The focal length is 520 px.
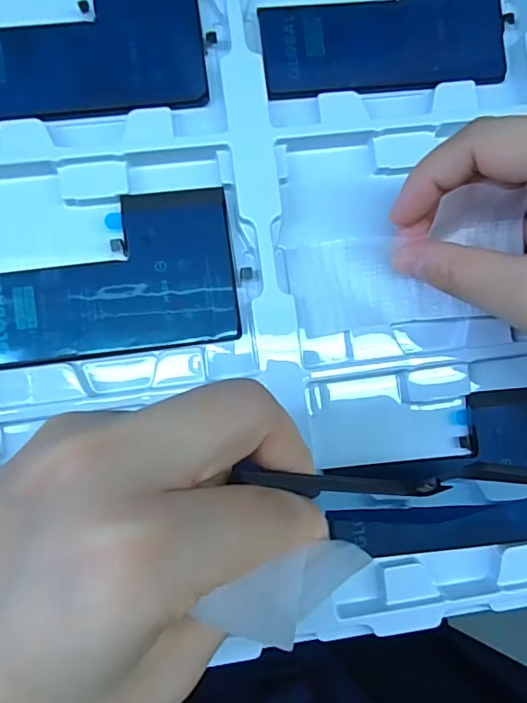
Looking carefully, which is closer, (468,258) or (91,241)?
(468,258)

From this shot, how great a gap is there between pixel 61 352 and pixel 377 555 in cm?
15.9

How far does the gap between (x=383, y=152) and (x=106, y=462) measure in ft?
0.603

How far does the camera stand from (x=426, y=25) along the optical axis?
0.772 ft

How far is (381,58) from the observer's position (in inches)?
9.15

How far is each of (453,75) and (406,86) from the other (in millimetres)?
22

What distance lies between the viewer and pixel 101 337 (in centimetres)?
21.5

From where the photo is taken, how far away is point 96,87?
22.1 centimetres

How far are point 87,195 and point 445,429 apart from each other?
7.24 inches

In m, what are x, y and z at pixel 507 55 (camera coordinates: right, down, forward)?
(0.111, -0.135, 0.240)

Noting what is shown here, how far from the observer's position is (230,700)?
0.711ft

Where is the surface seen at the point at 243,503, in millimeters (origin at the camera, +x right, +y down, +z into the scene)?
(-5, 37, 124)

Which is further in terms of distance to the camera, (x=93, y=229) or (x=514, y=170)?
(x=93, y=229)

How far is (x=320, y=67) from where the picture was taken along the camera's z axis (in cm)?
23.0

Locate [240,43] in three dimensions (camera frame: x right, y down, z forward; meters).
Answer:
(-0.010, -0.130, 0.222)

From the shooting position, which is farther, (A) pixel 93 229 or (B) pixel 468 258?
(A) pixel 93 229

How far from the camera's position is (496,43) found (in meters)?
0.238

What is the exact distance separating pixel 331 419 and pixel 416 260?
7.6 cm

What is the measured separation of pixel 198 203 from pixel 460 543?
0.184m

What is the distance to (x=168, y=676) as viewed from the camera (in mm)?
123

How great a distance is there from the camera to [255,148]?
21.9 cm
